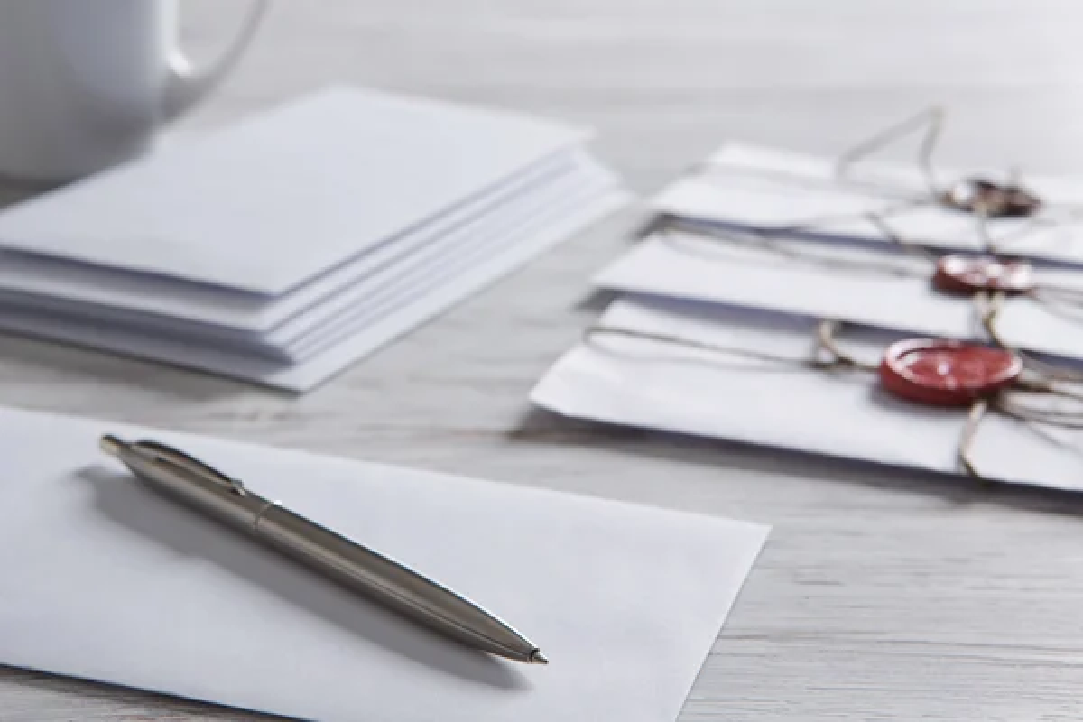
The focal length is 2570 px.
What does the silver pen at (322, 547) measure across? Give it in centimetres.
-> 0.9 centimetres.
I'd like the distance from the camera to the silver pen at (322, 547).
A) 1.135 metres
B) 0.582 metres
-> B)
